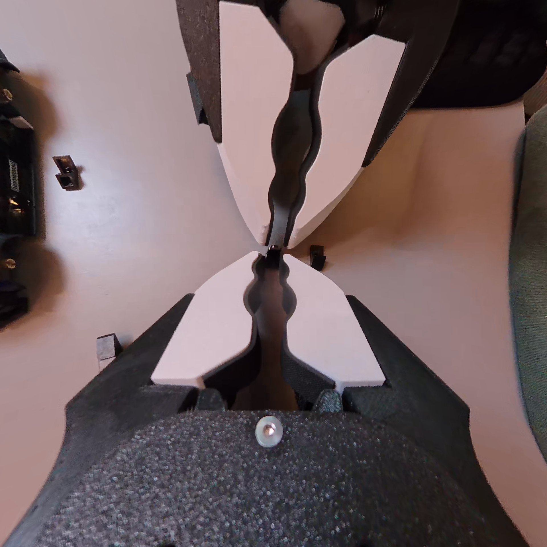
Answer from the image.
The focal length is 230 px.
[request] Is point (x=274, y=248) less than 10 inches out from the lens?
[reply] Yes.
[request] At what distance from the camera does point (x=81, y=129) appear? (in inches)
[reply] 5.6 inches.
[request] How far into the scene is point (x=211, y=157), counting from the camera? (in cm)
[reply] 15.1 centimeters.
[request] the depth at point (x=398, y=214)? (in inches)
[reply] 6.5 inches.
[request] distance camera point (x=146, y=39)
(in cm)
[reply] 15.5 centimeters.
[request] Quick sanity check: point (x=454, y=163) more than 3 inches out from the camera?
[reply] Yes.
